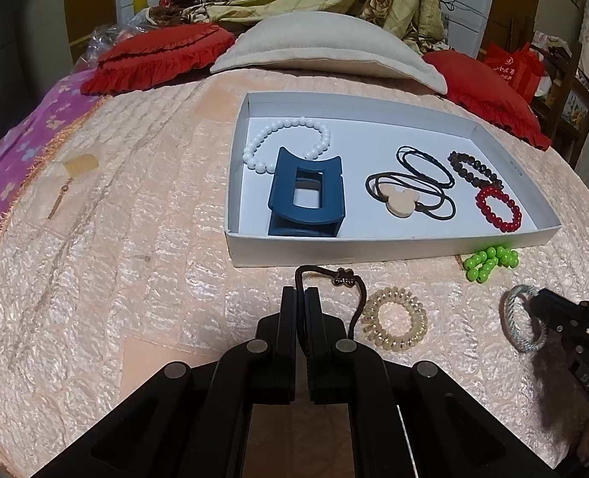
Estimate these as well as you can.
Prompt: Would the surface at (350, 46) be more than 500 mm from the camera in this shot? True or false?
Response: False.

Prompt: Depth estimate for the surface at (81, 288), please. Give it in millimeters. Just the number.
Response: 134

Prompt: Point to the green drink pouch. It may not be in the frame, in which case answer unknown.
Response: unknown

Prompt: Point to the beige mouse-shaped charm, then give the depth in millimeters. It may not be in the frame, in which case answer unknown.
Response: (403, 200), 198 mm

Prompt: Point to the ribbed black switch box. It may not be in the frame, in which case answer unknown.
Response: unknown

